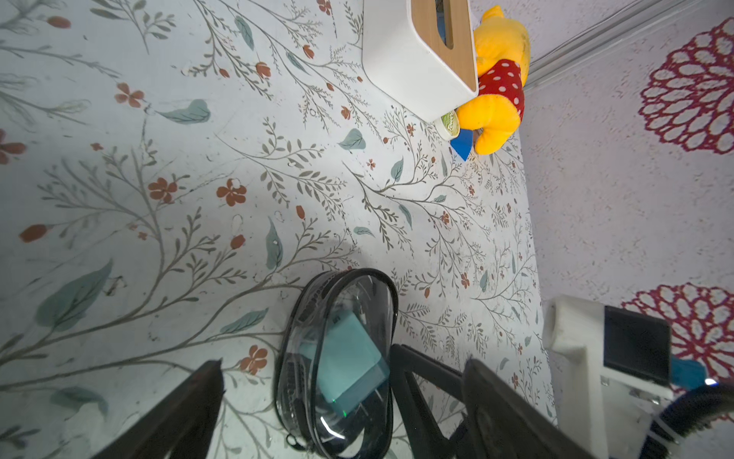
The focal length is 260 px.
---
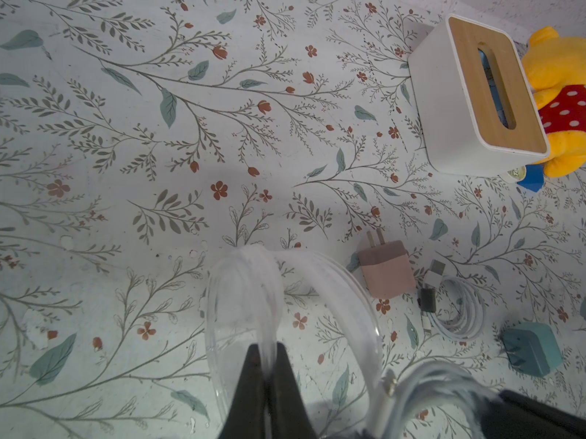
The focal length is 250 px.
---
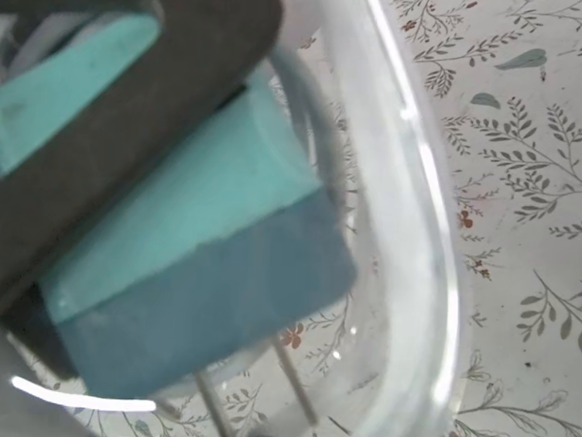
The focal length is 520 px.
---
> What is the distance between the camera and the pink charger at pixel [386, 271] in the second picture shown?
roughly 25.1 centimetres
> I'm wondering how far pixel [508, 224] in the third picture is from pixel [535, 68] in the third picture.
roughly 12.6 centimetres
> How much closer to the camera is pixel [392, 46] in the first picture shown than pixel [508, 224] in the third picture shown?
11.7 centimetres
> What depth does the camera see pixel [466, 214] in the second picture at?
roughly 32.1 centimetres
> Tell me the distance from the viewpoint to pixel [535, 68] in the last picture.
roughly 41.3 centimetres
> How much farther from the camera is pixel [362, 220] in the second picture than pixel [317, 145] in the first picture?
6.3 centimetres
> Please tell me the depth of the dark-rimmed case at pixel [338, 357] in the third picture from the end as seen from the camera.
roughly 14.4 centimetres
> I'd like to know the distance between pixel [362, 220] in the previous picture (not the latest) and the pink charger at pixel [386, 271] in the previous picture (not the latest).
roughly 5.3 centimetres
